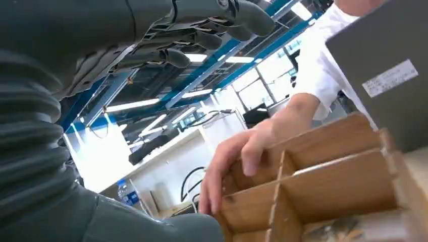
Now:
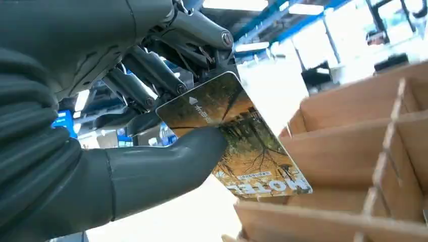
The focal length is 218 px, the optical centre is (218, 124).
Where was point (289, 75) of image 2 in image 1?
[236, 125]
